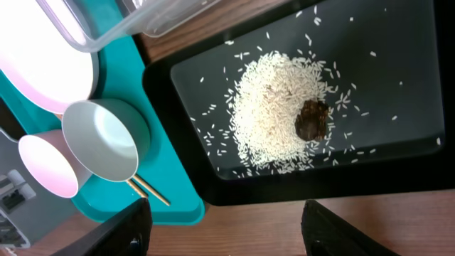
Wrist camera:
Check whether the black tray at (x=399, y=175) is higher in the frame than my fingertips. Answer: yes
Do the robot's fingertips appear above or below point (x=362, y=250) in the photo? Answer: above
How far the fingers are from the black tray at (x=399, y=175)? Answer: 211 millimeters
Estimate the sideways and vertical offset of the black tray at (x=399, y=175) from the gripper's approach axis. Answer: right: 168 millimeters, then down: 63 millimeters
